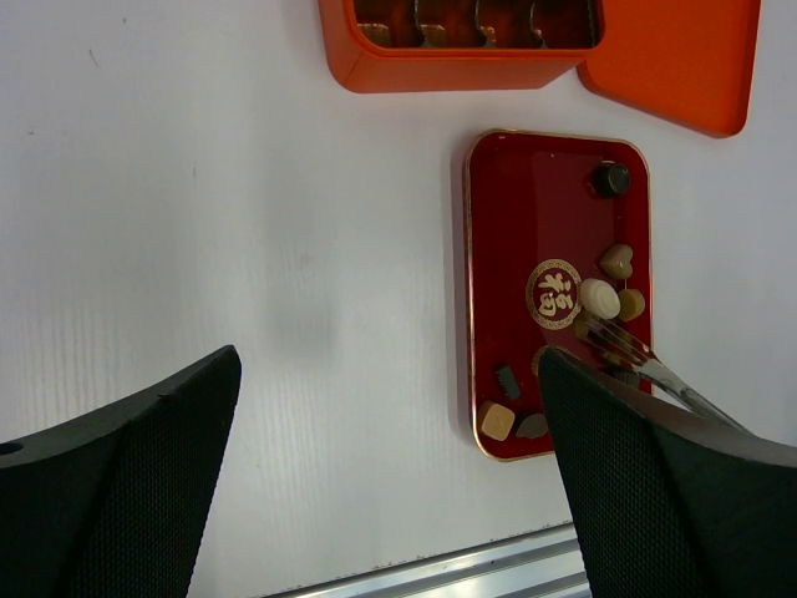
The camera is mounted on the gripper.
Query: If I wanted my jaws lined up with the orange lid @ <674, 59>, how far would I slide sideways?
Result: Right 24.7 centimetres.
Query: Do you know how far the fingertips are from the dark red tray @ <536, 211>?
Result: 26.9 centimetres.
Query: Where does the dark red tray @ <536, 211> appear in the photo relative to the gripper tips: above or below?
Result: Above.
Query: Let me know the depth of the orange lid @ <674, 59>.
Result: 42.4 centimetres.
